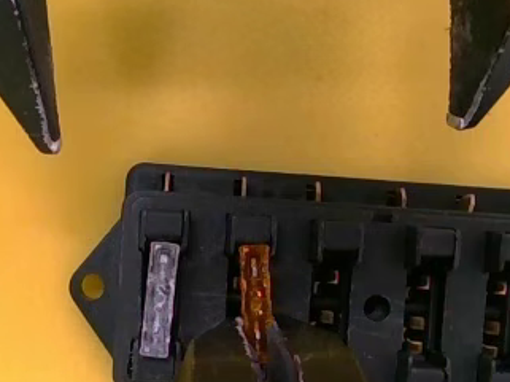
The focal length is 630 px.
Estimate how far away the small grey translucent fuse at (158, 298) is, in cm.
11.4
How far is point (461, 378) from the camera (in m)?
0.120
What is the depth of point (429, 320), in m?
0.120
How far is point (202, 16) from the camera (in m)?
0.131
